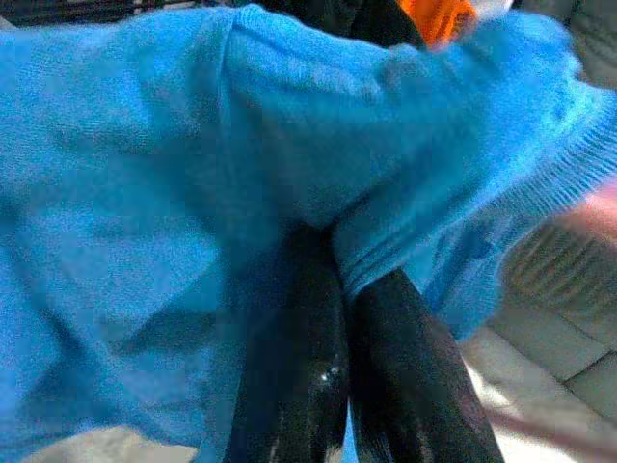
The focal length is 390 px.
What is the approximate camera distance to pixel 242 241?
0.320 feet

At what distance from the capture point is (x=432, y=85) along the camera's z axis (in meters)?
0.062

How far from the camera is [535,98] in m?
0.059

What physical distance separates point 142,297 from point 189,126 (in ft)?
0.156

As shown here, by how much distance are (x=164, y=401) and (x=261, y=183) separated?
87mm

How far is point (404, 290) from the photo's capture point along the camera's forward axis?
2.67 inches

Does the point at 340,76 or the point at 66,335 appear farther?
the point at 66,335

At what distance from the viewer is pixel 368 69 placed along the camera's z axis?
0.068 metres

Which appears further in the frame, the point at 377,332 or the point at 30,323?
the point at 30,323

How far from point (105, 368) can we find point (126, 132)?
7.7cm

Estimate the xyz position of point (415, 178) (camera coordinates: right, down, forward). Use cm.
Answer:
(1.7, -0.9, 6.3)

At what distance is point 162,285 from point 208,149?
39 mm

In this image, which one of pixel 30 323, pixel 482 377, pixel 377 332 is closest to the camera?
pixel 377 332

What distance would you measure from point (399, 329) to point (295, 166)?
3.7 centimetres

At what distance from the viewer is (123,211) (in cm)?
9.1

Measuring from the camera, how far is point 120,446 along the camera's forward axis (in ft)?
2.346

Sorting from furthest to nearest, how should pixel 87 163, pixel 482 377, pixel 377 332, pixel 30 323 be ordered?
pixel 482 377 > pixel 30 323 > pixel 87 163 > pixel 377 332

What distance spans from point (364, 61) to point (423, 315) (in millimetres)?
45

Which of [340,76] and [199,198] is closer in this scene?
[340,76]

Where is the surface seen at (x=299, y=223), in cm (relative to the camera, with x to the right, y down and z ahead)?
(-0.3, -0.2, 9.0)

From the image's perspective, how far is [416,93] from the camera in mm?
63

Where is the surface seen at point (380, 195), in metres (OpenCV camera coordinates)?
(0.012, -0.006, 0.068)

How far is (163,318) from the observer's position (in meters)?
0.106
